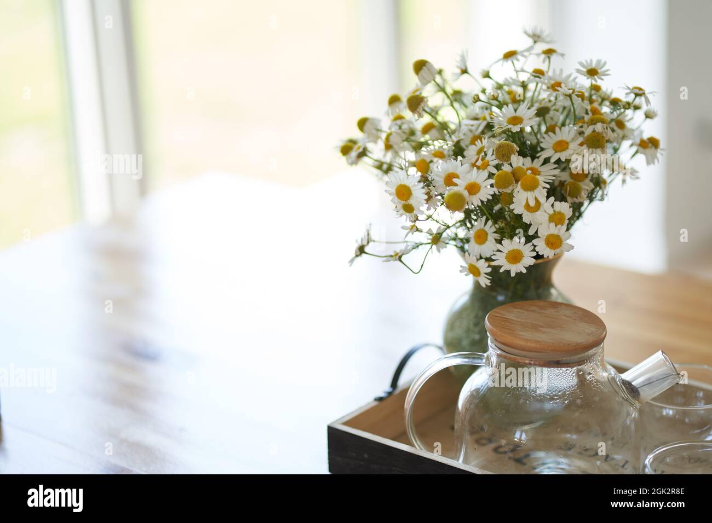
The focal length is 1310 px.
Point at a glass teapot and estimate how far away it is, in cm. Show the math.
Pixel: (548, 394)
Edge pixels: (407, 394), (674, 383)
Size in the image = √((674 − 407)² + (394 − 383)²) = 267 px
Actual size ≈ 19.7 cm
Depth = focal length × actual size ÷ size in the image = 1310 × 19.7 ÷ 267 = 96.7 cm
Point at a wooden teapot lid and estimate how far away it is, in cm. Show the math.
Pixel: (545, 329)
Edge pixels: (484, 326), (604, 333)
Size in the image = √((604 − 484)² + (333 − 326)²) = 120 px
Actual size ≈ 8.8 cm
Depth = focal length × actual size ÷ size in the image = 1310 × 8.8 ÷ 120 = 96.1 cm
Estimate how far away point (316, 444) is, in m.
1.121
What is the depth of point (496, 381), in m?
0.974
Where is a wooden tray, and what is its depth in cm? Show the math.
Pixel: (391, 440)
Edge pixels: (329, 454), (628, 367)
Size in the image = √((628 − 329)² + (454 − 367)²) = 311 px
Actual size ≈ 25.9 cm
Depth = focal length × actual size ÷ size in the image = 1310 × 25.9 ÷ 311 = 109.1 cm
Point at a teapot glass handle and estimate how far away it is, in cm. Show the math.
Pixel: (427, 376)
Edge pixels: (405, 426), (460, 352)
Size in the image = √((460 − 405)² + (426 − 352)²) = 92 px
Actual size ≈ 7.0 cm
Depth = focal length × actual size ÷ size in the image = 1310 × 7.0 ÷ 92 = 99.7 cm
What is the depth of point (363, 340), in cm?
132.8
